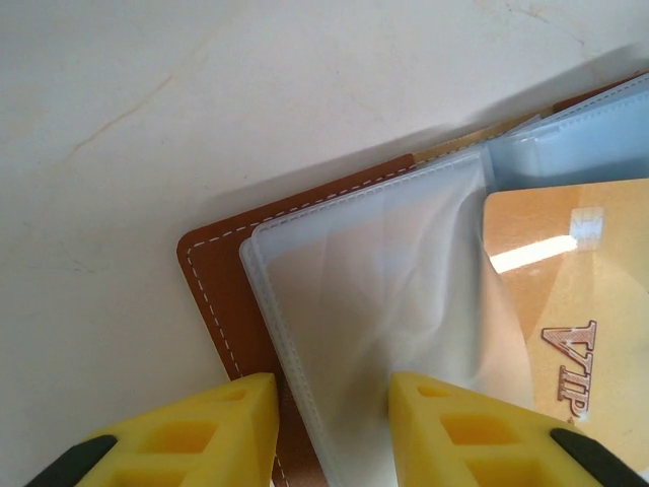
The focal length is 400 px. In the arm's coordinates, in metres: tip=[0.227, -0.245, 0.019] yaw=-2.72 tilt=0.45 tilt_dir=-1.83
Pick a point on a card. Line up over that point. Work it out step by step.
Card: at (553, 315)
Where the gripper would land: (331, 391)
Offset right in the picture ≈ 0.055 m
Offset up in the picture ≈ 0.015 m
Picture right, in the arm's axes = (cos(yaw), sin(yaw)) = (cos(-2.72), sin(-2.72)) = (-0.912, -0.409)
Picture up, in the arm's axes = (-sin(yaw), cos(yaw)) = (0.409, -0.912)
Move = offset right · picture right + offset up · picture up = 0.055 · (-0.912, -0.409) + 0.015 · (0.409, -0.912) = (-0.044, -0.036) m
New position = tip + move = (0.227, -0.245) + (-0.044, -0.036) = (0.183, -0.281) m
Length of the move = √((-0.044)² + (-0.036)²) = 0.057 m
Lined up to begin with (within 0.02 m)? 0.057 ≥ 0.02, so no
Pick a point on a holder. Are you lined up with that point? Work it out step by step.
Holder: at (207, 283)
Where the gripper would land: (331, 391)
Offset right in the picture ≈ -0.026 m
Offset up in the picture ≈ 0.027 m
Picture right, in the arm's axes = (cos(yaw), sin(yaw)) = (cos(-2.72), sin(-2.72)) = (-0.912, -0.409)
Picture up, in the arm's axes = (-sin(yaw), cos(yaw)) = (0.409, -0.912)
Move = offset right · picture right + offset up · picture up = -0.026 · (-0.912, -0.409) + 0.027 · (0.409, -0.912) = (0.035, -0.014) m
New position = tip + move = (0.227, -0.245) + (0.035, -0.014) = (0.262, -0.259) m
Length of the move = √(0.035² + (-0.014)²) = 0.038 m
Lined up (within 0.02 m)? 0.038 ≥ 0.02, so no
